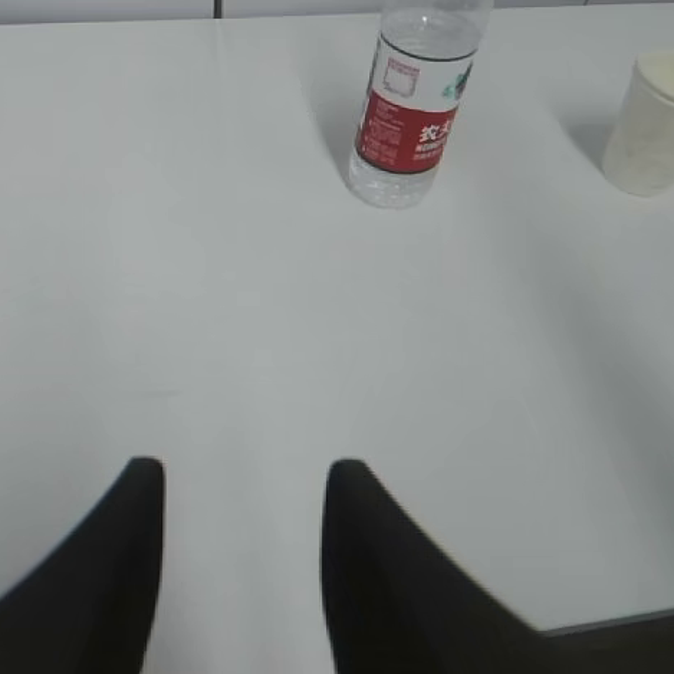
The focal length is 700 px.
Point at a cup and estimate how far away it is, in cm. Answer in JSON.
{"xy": [654, 121], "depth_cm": 48.4}
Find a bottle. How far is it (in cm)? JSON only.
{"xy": [413, 105], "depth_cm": 44.4}
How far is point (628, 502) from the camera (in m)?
0.367
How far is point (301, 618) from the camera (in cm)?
32.1
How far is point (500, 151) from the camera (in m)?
0.563
